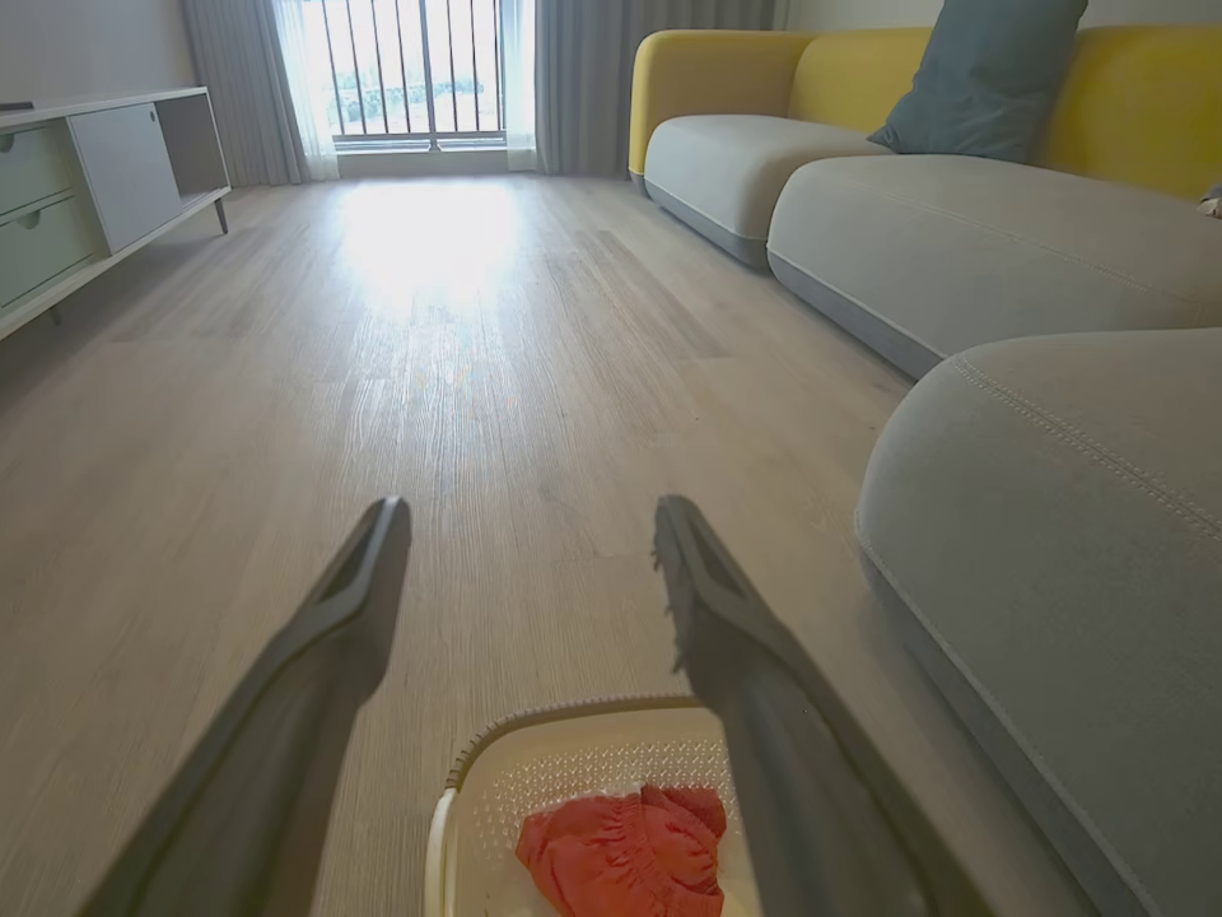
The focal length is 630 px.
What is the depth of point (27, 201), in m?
1.17
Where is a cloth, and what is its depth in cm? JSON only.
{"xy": [614, 851], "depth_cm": 45.8}
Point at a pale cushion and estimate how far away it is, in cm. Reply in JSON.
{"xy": [722, 157], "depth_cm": 182.9}
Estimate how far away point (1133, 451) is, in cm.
42.0
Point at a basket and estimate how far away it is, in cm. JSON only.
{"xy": [563, 753], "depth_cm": 48.5}
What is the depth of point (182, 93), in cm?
183.4
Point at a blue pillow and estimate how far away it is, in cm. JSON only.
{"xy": [976, 106], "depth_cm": 141.5}
